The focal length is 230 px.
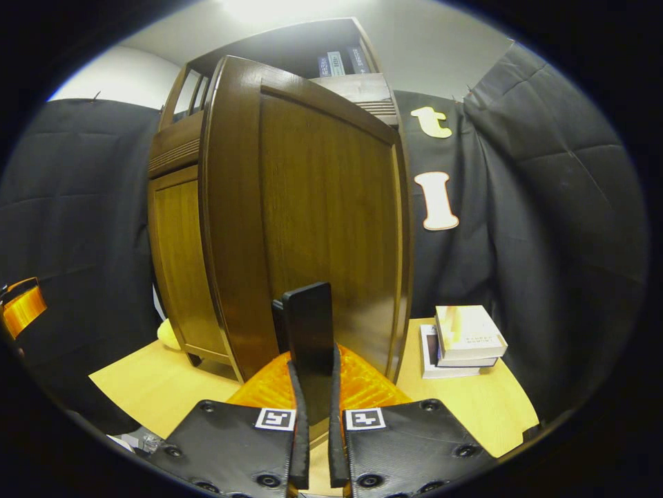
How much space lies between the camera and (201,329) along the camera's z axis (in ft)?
1.440

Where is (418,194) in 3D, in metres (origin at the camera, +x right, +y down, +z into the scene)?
(0.397, -0.278, 0.920)

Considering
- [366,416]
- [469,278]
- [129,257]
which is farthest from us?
[469,278]

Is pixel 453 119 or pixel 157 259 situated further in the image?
pixel 453 119

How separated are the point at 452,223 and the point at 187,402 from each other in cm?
120.2

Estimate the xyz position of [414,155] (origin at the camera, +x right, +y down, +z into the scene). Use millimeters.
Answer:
(398, -497, 911)

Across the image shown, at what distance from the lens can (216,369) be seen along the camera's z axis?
49.4cm

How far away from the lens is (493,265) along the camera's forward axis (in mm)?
849

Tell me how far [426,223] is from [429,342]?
58.8 centimetres

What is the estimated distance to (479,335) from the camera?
1.397 feet

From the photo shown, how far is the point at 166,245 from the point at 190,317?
0.680ft

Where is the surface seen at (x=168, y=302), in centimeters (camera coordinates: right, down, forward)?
(-41.3, 15.4, 43.8)

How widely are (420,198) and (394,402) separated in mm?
987

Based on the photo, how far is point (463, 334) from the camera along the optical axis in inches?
17.82

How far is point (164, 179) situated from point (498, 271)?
1.263 m

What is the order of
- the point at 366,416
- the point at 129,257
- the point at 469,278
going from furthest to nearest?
the point at 469,278 > the point at 129,257 > the point at 366,416

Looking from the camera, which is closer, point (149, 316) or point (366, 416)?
point (366, 416)

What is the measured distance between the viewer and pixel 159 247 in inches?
16.18

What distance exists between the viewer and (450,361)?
40.7 cm

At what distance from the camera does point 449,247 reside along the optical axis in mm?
912

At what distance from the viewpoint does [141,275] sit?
0.676m

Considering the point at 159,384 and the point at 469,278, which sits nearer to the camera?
the point at 159,384

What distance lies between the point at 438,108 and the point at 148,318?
1.863m
